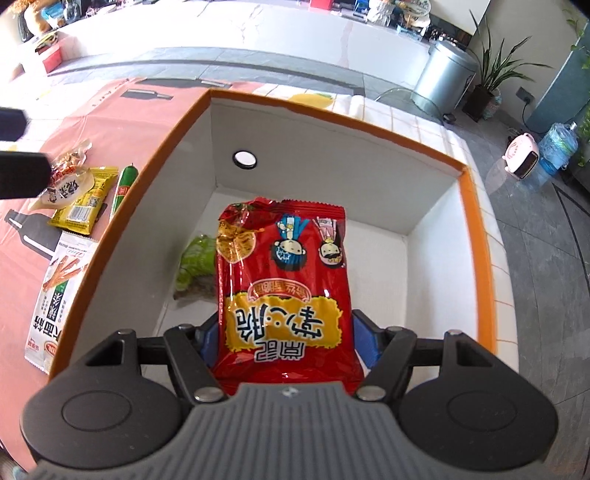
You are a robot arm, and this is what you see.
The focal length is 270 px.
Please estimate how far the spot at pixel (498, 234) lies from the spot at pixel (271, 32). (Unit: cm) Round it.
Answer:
148cm
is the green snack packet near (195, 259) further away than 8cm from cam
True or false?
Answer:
True
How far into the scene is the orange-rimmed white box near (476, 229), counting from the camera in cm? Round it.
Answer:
16cm
